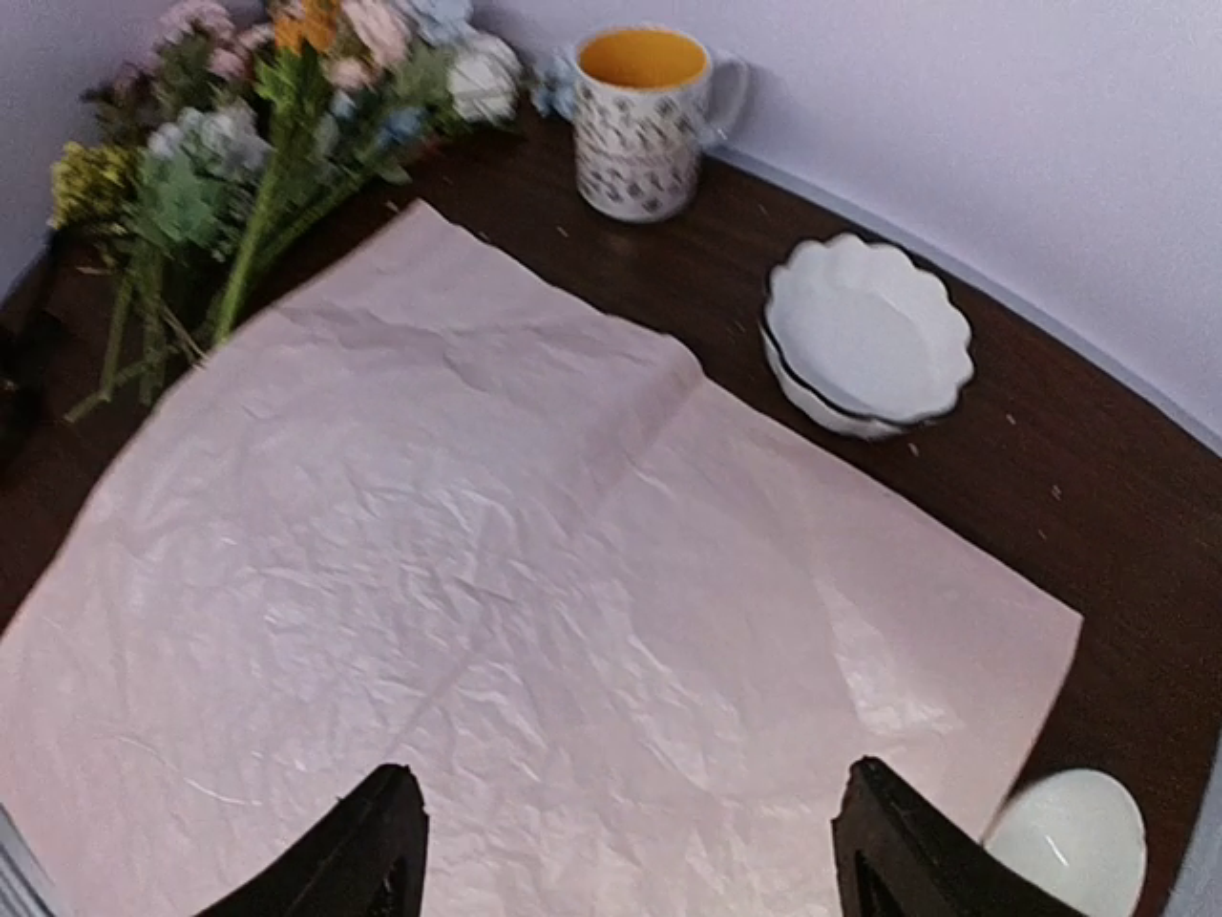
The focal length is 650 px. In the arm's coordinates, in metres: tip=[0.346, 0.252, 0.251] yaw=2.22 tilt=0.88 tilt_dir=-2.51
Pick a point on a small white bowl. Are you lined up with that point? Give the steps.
Small white bowl: pixel (1072, 831)
Where the gripper would land if it went straight down: (627, 770)
Gap right in the image ≈ 0.238 m
Gap up in the image ≈ -0.067 m
Image right, in the arm's axes = (cos(yaw), sin(yaw)) = (cos(2.22), sin(2.22)) = (-0.605, 0.797)
Image up, in the arm's axes = (-sin(yaw), cos(yaw)) = (-0.797, -0.605)
Move = gap right · image right + gap up · image up = 0.238 · (-0.605, 0.797) + (-0.067) · (-0.797, -0.605) = (-0.091, 0.230) m
Target = tip + move = (0.346, 0.252) + (-0.091, 0.230) = (0.255, 0.482) m
Length of the move = √((-0.091)² + 0.230²) = 0.247 m
Lined up (within 0.02 m)? 0.247 ≥ 0.02, so no
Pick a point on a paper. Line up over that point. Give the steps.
Paper: pixel (451, 526)
Where the gripper would land if it went straight down: (627, 770)
Gap right in the image ≈ -0.095 m
Gap up in the image ≈ 0.130 m
Image right, in the arm's axes = (cos(yaw), sin(yaw)) = (cos(2.22), sin(2.22)) = (-0.605, 0.797)
Image up, in the arm's axes = (-sin(yaw), cos(yaw)) = (-0.797, -0.605)
Move = gap right · image right + gap up · image up = -0.095 · (-0.605, 0.797) + 0.130 · (-0.797, -0.605) = (-0.046, -0.154) m
Target = tip + move = (0.346, 0.252) + (-0.046, -0.154) = (0.300, 0.098) m
Length of the move = √((-0.046)² + (-0.154)²) = 0.161 m
Lined up before the move (within 0.02 m)? 0.161 ≥ 0.02, so no
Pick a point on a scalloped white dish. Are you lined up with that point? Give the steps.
Scalloped white dish: pixel (863, 325)
Where the gripper would land if it went straight down: (627, 770)
Gap right in the image ≈ 0.161 m
Gap up in the image ≈ 0.260 m
Image right, in the arm's axes = (cos(yaw), sin(yaw)) = (cos(2.22), sin(2.22)) = (-0.605, 0.797)
Image up, in the arm's axes = (-sin(yaw), cos(yaw)) = (-0.797, -0.605)
Move = gap right · image right + gap up · image up = 0.161 · (-0.605, 0.797) + 0.260 · (-0.797, -0.605) = (-0.305, -0.029) m
Target = tip + move = (0.346, 0.252) + (-0.305, -0.029) = (0.041, 0.223) m
Length of the move = √((-0.305)² + (-0.029)²) = 0.306 m
Lined up (within 0.02 m)? 0.306 ≥ 0.02, so no
